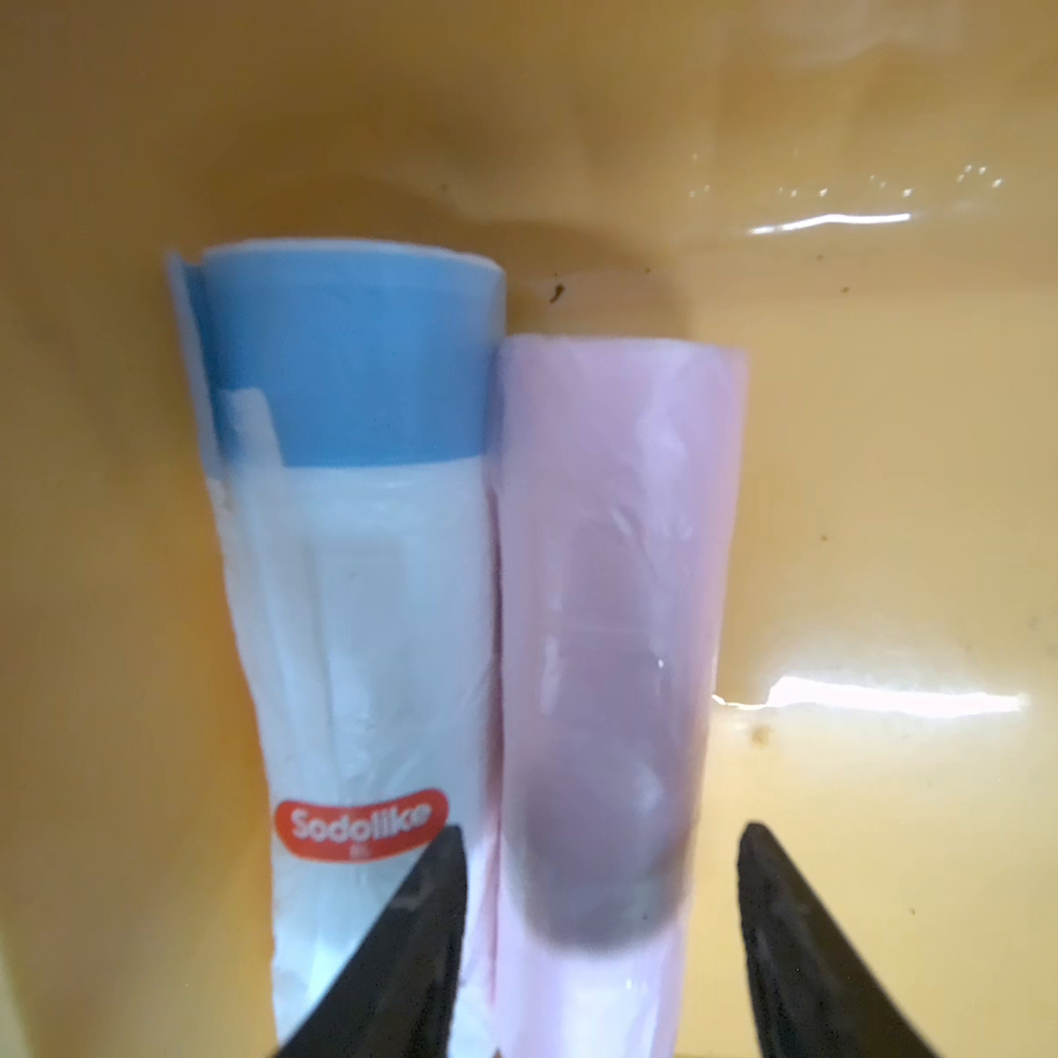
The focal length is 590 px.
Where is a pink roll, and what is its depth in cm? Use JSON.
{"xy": [612, 550], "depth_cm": 8.8}
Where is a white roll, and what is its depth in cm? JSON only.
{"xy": [355, 596], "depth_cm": 9.0}
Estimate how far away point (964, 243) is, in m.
0.11
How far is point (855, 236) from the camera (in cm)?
11.0
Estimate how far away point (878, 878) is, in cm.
14.0
